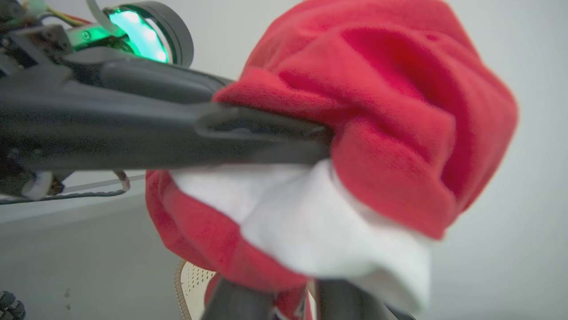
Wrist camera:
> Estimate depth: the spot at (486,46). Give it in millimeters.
402 millimeters
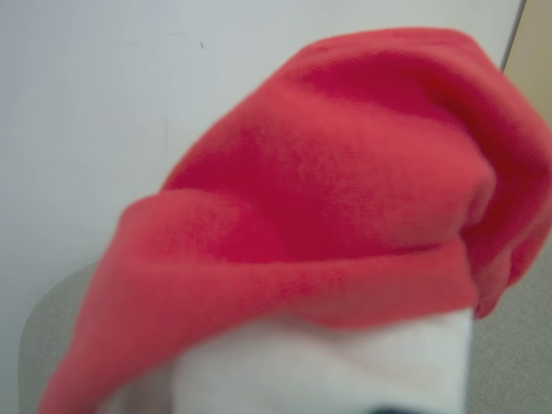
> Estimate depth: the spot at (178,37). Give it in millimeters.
360 millimeters
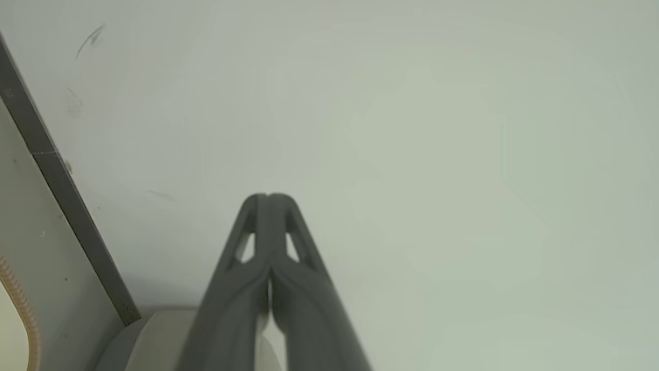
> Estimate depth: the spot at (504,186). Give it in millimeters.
546 millimeters
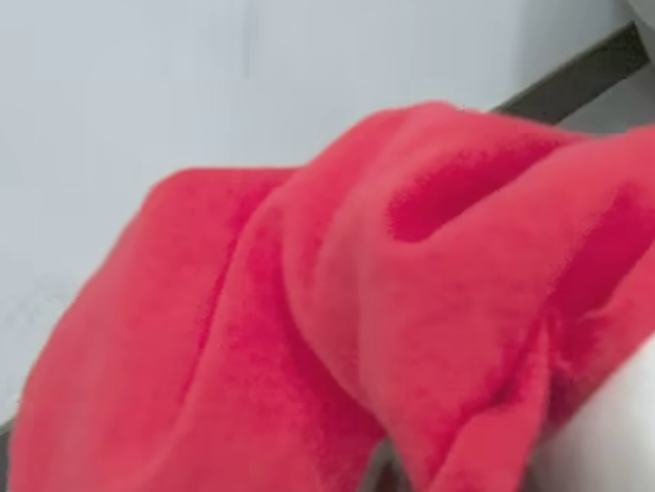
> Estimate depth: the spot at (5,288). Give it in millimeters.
484 millimeters
